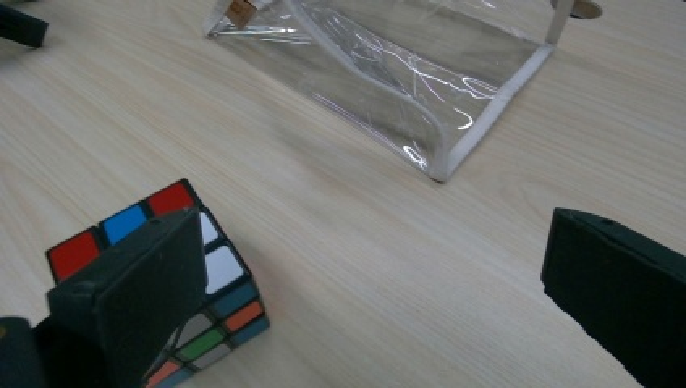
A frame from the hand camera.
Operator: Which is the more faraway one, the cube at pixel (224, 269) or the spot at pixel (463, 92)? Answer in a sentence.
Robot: Between the spot at pixel (463, 92) and the cube at pixel (224, 269), the one that lies farther from the camera is the spot at pixel (463, 92).
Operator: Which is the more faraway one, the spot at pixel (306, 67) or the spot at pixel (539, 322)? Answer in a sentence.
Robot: Between the spot at pixel (539, 322) and the spot at pixel (306, 67), the one that lies farther from the camera is the spot at pixel (306, 67).
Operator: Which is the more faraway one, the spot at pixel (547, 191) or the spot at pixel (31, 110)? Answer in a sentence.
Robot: Between the spot at pixel (31, 110) and the spot at pixel (547, 191), the one that lies farther from the camera is the spot at pixel (31, 110).
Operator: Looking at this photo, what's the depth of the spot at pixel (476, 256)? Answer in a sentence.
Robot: The spot at pixel (476, 256) appears at a camera distance of 0.191 m.
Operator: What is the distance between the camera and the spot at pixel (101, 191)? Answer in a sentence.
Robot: From the look of it, the spot at pixel (101, 191) is 0.212 m from the camera.
